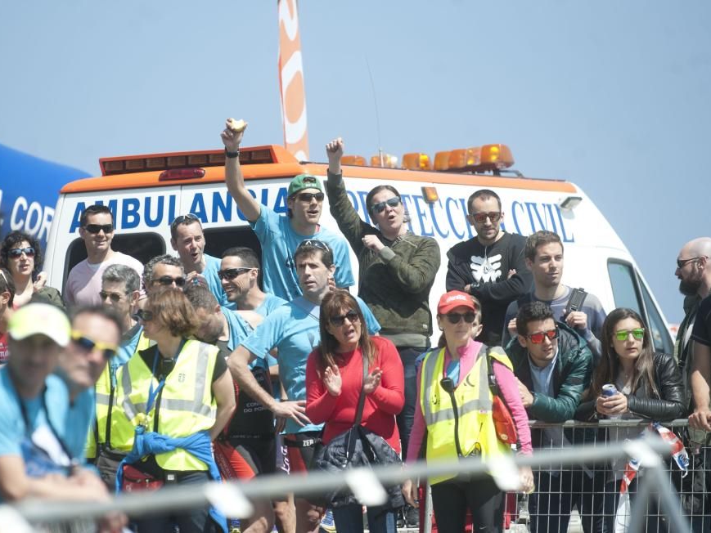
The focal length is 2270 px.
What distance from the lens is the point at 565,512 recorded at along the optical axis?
482 inches

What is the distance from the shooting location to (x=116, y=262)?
15.5 m

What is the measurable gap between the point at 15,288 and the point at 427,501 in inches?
174

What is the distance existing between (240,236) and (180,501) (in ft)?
37.5

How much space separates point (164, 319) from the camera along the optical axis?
11.5m

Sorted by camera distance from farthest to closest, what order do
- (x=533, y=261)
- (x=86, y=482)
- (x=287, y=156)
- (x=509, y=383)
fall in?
(x=287, y=156), (x=533, y=261), (x=509, y=383), (x=86, y=482)

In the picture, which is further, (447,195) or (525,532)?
(447,195)

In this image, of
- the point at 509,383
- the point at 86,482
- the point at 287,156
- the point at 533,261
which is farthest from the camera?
the point at 287,156

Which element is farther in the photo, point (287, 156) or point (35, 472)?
point (287, 156)

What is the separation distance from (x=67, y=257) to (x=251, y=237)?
4.97 feet

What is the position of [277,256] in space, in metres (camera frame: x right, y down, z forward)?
(-0.52, -0.07, 15.33)

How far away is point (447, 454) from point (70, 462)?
4.66 metres

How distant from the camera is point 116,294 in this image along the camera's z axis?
1379 cm

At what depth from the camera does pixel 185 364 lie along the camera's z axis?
37.7 ft

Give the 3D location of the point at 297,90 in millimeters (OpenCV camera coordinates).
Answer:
(-584, -1771, 22831)

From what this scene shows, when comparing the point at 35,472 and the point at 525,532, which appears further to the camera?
the point at 525,532

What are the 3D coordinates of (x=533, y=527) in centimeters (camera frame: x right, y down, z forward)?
(96, 141, 1227)

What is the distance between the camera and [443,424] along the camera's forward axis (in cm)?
1190

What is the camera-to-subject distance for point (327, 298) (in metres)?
12.8

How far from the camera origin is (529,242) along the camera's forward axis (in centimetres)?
1436

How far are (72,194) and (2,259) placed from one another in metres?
1.91

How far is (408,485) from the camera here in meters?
12.0

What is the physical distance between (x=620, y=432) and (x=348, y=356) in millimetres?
1581
